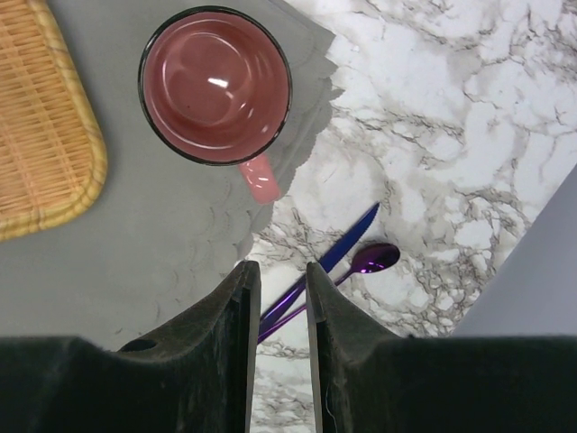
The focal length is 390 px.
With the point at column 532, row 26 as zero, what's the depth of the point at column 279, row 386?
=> 0.092 m
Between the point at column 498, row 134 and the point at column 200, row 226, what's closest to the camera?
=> the point at column 200, row 226
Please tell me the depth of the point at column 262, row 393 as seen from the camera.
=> 0.482 m
